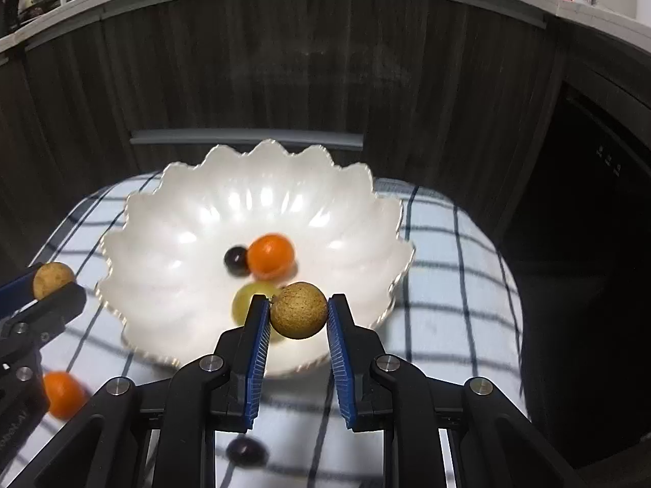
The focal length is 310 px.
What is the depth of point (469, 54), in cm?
46.6
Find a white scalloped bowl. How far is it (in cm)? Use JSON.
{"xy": [170, 288], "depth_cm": 28.6}
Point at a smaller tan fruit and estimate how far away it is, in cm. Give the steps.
Pixel: (300, 306)
Edge pixels: (299, 281), (299, 339)
Size in the image = 339 - 281 = 58 px
Real size: about 2.2 cm
Distance from the camera = focal length * real size / size in the image = 310 * 2.2 / 58 = 11.8 cm
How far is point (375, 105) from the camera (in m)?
0.578
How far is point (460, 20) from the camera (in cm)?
42.7
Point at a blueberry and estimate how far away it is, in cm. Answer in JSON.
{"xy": [247, 453], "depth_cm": 16.5}
